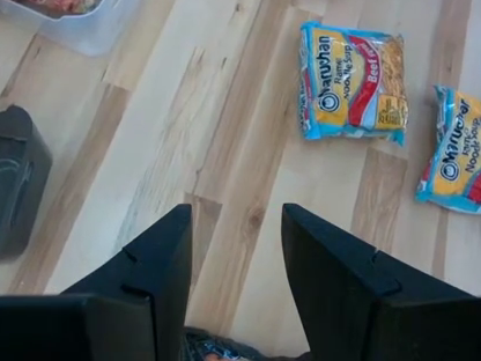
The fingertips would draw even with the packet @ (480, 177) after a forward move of 255 mm.
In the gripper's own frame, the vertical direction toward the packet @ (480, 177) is down.
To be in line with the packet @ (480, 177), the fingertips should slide 275 mm right.
